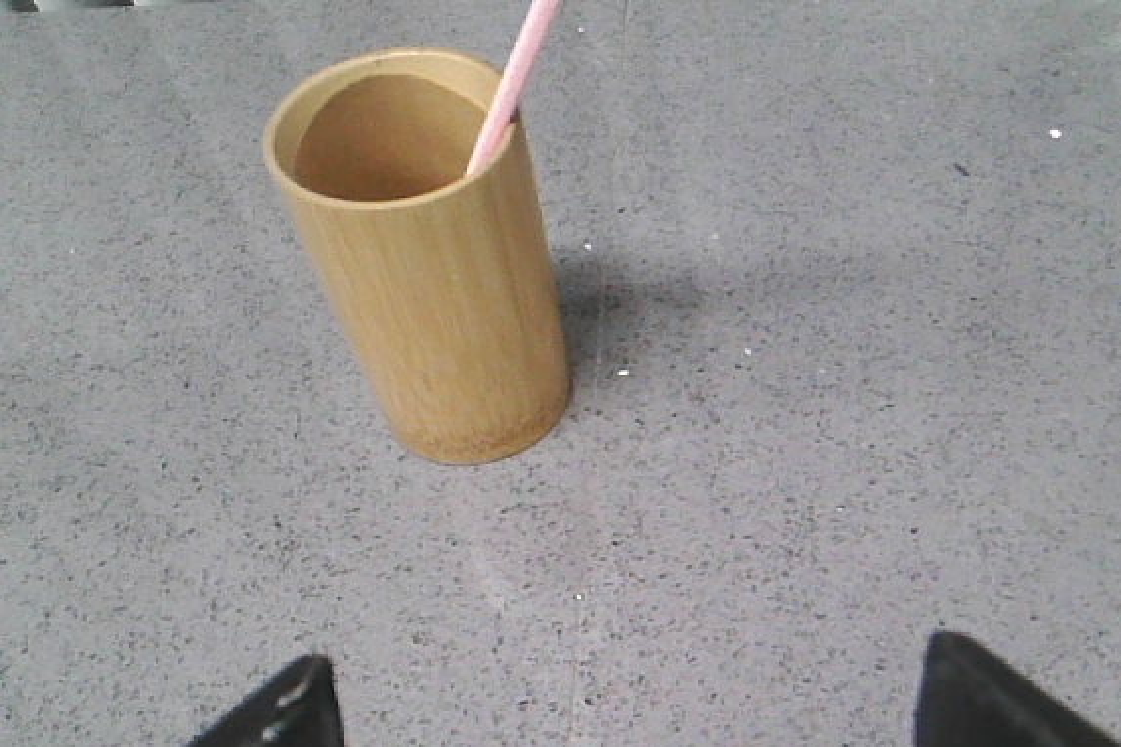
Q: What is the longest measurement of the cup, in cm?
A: approximately 14.7 centimeters
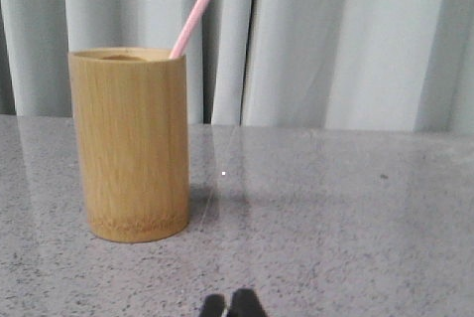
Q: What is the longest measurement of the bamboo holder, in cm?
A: approximately 14.9 centimeters
